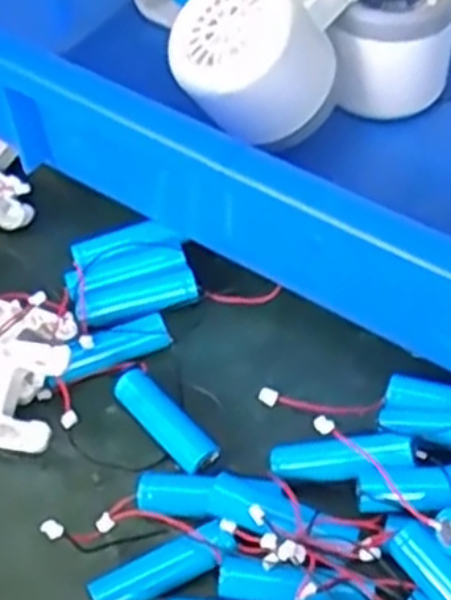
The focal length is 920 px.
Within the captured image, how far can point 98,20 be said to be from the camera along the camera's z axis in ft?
1.561

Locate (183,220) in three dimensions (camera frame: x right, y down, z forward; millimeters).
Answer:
(-18, -33, 399)

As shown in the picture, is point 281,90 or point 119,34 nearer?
point 281,90

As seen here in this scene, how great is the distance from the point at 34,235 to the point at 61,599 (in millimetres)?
178

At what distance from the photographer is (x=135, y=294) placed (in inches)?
14.86

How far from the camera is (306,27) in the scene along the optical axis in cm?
37.9

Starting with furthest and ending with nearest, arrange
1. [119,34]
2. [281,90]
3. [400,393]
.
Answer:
[119,34], [281,90], [400,393]

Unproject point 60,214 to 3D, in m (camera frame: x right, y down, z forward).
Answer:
(-0.073, -0.038, 0.416)

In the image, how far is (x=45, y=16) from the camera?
44.6cm

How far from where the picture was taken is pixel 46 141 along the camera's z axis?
39.5 centimetres

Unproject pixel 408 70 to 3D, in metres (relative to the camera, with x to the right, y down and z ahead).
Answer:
(0.080, -0.100, 0.411)

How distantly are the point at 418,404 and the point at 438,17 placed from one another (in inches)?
6.66

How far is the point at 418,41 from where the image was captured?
40.5cm

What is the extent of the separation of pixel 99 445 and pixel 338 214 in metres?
0.128

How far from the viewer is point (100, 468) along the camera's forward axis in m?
0.338

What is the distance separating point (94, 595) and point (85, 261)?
0.144 meters

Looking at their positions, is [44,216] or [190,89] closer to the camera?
[190,89]

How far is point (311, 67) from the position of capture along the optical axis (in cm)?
37.7

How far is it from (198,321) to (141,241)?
4.5cm

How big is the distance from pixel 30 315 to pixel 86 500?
0.267 feet

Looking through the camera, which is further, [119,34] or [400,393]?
[119,34]

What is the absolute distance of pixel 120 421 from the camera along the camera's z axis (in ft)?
1.157

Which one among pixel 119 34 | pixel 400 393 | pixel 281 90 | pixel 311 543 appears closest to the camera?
pixel 311 543
